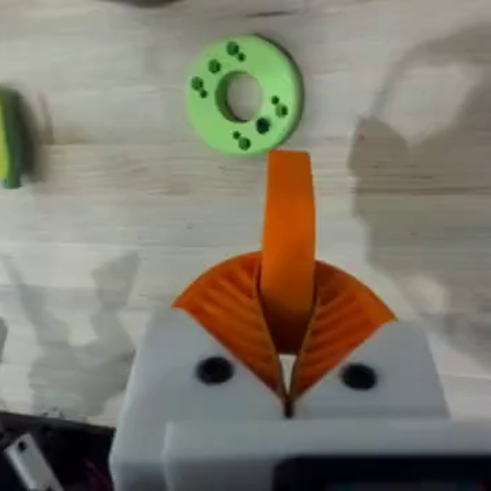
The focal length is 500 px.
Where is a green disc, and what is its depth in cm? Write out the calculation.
Location: (248, 55)
Endpoints: (244, 36), (244, 154)
Span in the image = 154 - 36 = 118 px
True span ~ 8.5 cm
Distance = focal length * true span / span in the image = 500 * 8.5 / 118 = 36.0 cm
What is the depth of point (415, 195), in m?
0.37
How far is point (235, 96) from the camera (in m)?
0.39
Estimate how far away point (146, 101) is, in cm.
41.5
